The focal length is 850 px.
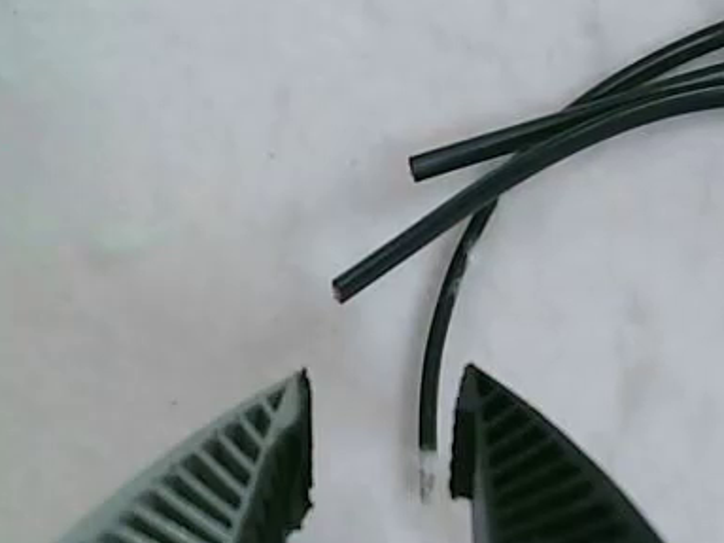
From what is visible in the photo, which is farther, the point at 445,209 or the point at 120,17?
the point at 120,17

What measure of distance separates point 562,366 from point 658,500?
30mm

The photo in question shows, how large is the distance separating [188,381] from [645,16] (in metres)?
0.120

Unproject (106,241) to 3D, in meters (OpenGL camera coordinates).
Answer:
(-0.056, 0.007, -0.187)

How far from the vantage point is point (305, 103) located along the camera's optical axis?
183 millimetres

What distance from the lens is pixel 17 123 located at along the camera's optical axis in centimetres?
19.4

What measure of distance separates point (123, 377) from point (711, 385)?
0.118 metres

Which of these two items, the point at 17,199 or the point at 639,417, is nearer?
the point at 639,417

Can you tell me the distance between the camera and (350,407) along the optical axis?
0.173 meters

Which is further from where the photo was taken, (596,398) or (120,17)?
(120,17)

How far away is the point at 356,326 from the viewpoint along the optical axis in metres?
0.175

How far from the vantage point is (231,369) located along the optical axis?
7.02 inches

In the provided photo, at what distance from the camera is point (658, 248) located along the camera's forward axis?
0.167 metres

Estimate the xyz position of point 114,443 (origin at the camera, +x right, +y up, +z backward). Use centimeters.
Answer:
(-5.2, -3.6, -18.1)

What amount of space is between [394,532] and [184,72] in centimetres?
10.7

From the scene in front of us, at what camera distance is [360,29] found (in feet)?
0.599

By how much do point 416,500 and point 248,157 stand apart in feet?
0.260

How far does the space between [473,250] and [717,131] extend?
5.3 centimetres

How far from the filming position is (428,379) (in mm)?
167

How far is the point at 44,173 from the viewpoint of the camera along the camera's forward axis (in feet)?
0.628

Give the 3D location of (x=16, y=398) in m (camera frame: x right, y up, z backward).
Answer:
(-0.075, -0.027, -0.186)
